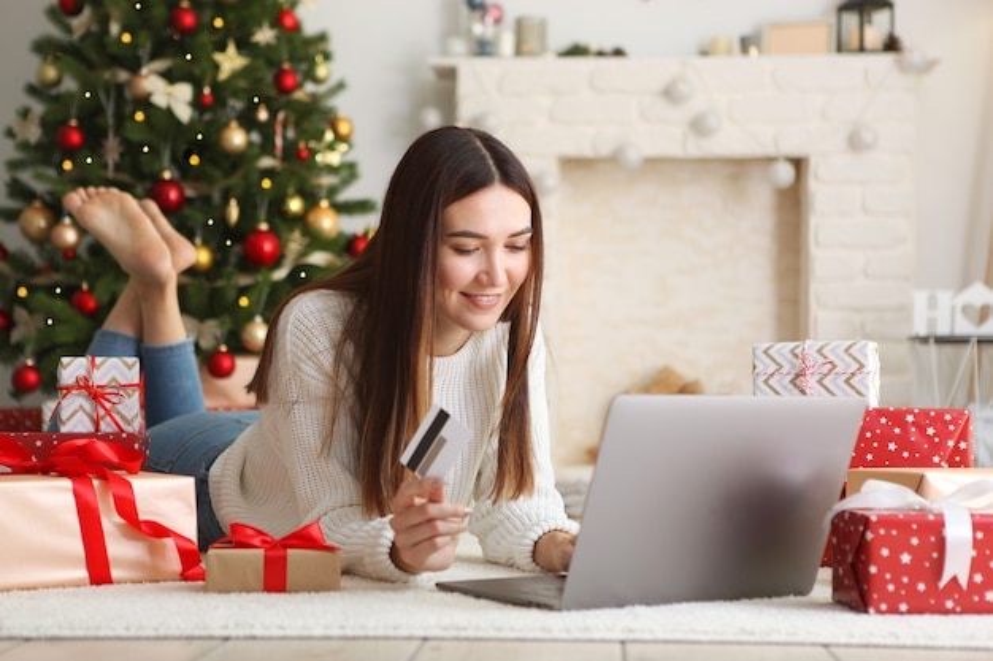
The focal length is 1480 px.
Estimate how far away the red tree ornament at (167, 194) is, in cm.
415.6
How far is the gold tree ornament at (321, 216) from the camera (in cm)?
431.4
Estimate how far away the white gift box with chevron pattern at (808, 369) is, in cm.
225.8
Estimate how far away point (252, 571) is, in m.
1.762
